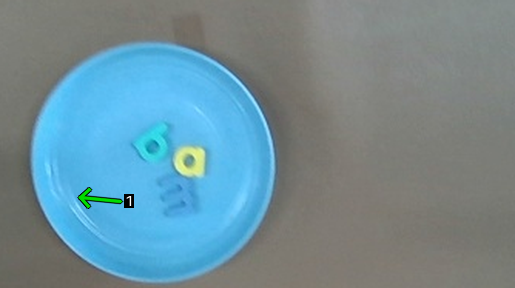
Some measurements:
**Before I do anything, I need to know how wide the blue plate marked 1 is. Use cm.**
20.1

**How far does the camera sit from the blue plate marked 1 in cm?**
51.0

